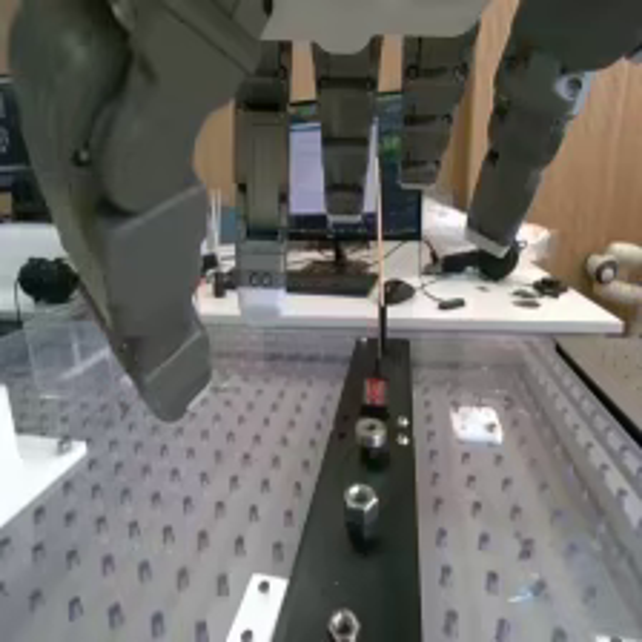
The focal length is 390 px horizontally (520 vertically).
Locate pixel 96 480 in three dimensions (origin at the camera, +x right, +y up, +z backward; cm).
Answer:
(-17.6, -9.3, -29.9)

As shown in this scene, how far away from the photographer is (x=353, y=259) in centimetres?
131.5

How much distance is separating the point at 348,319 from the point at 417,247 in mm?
386

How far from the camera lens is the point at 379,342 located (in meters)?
0.476

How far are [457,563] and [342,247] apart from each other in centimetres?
107.6

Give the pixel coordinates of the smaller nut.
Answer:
[342, 626]

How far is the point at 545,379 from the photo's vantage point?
0.412m

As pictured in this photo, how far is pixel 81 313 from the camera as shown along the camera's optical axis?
19.00 inches

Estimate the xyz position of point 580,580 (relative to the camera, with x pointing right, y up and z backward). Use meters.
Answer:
(0.139, -0.107, -0.212)

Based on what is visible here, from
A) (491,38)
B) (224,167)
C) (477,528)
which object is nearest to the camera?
(477,528)

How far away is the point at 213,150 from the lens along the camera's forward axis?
2.884 meters

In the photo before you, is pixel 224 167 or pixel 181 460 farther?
pixel 224 167

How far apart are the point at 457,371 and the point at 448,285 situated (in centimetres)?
65.8

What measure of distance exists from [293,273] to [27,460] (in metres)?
0.881

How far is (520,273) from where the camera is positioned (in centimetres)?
112.7

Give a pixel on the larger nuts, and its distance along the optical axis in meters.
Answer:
(359, 505), 0.227 meters

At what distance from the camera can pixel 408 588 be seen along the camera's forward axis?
0.665 ft

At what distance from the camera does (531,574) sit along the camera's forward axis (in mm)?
215

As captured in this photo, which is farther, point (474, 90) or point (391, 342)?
point (474, 90)
